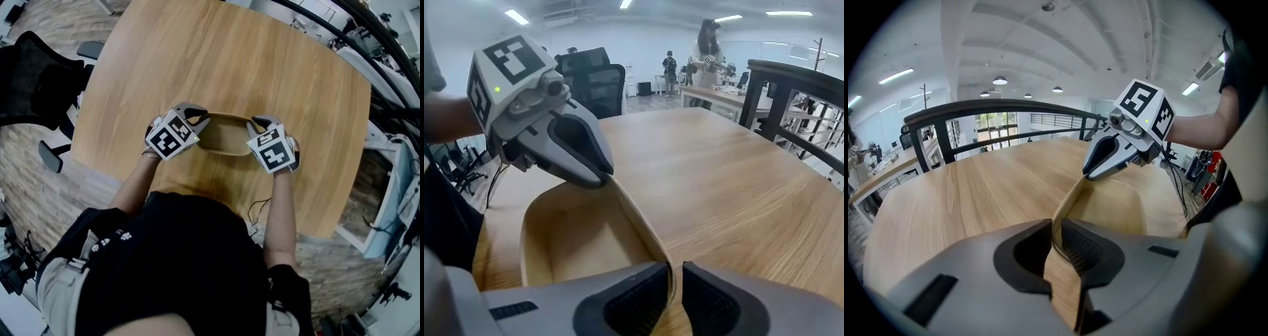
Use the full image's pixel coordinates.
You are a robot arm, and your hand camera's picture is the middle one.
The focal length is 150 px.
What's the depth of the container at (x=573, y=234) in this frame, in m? 0.176 m from the camera.
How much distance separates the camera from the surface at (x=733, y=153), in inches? 12.4 in.
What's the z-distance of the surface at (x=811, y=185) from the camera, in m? Around 0.182 m.
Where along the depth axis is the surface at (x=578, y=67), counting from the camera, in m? Close to 0.925 m.
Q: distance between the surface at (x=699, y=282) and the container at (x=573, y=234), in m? roughly 0.160 m
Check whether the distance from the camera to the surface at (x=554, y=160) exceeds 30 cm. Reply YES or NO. NO.
